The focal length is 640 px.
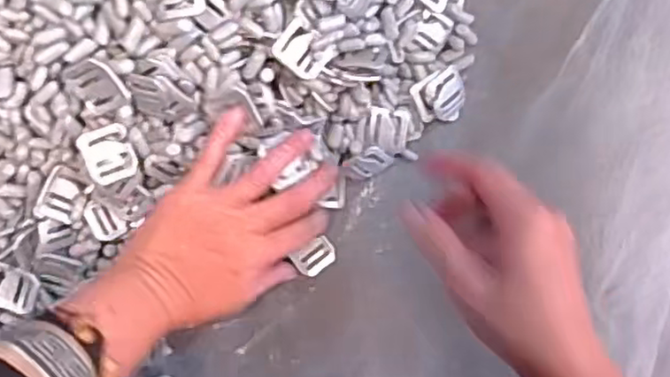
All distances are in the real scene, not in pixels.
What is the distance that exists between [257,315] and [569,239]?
0.238 meters

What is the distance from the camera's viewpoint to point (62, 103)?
0.377 m

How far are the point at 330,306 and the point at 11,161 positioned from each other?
244 mm

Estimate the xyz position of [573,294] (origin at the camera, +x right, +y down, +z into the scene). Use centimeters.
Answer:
(12.0, 5.3, 33.3)

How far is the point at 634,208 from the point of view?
43.6 centimetres

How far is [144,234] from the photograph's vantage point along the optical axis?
0.406 meters

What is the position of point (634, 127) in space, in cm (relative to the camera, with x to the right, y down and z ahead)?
(19.4, -4.0, 42.5)

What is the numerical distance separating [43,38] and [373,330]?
11.75 inches

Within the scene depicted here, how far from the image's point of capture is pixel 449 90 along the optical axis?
0.465m

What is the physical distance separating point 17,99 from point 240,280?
0.579ft

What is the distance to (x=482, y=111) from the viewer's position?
480 millimetres

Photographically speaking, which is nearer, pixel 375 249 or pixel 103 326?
pixel 103 326

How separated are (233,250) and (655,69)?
29.4 cm

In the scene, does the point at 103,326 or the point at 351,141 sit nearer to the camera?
the point at 103,326

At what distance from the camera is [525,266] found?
1.062 ft

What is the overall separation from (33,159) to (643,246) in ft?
1.329

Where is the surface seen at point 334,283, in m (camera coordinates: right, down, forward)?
(-0.001, 0.070, 0.482)

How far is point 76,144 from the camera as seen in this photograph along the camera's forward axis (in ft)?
1.294

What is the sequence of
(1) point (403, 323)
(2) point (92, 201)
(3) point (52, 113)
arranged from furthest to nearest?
(1) point (403, 323)
(2) point (92, 201)
(3) point (52, 113)

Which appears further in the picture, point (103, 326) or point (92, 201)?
point (92, 201)

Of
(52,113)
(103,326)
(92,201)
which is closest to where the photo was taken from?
(103,326)

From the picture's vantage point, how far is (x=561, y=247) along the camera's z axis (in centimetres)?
33.1

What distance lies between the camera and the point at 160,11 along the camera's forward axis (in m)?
0.369
